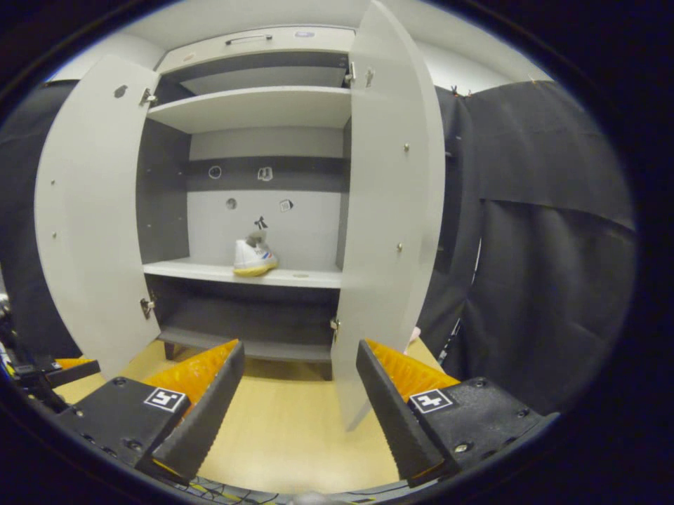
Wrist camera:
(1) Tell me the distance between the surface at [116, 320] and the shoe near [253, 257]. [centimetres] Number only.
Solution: 34
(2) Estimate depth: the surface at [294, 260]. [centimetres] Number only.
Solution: 69
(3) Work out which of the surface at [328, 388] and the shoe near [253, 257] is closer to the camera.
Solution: shoe near [253, 257]
